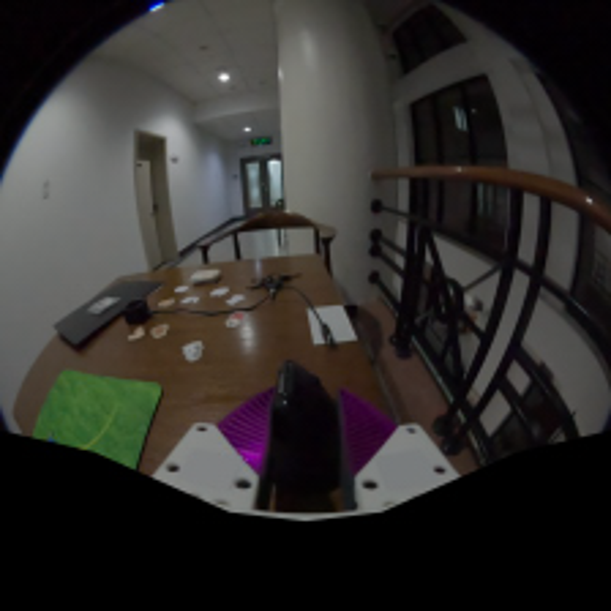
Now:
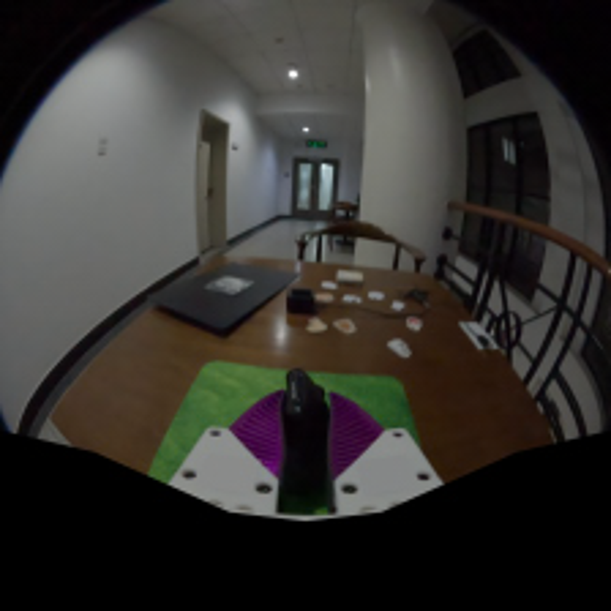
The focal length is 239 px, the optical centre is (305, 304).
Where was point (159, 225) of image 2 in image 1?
[106, 250]
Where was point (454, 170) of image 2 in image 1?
[375, 138]
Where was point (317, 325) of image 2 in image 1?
[137, 334]
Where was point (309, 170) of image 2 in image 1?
[257, 168]
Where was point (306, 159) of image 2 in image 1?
[253, 158]
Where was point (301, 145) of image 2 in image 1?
[246, 145]
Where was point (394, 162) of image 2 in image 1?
[308, 144]
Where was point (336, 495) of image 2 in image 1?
on the gripper
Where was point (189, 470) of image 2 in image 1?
on the gripper
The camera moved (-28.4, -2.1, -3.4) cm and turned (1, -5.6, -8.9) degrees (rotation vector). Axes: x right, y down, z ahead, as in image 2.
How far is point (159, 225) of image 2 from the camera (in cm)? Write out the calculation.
Same point in image 1: (106, 250)
Lens distortion: too large to triangulate
Depth ≈ 188.6 cm
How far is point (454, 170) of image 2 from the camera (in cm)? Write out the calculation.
Same point in image 1: (375, 138)
Lens distortion: too large to triangulate
Depth ≈ 112.6 cm
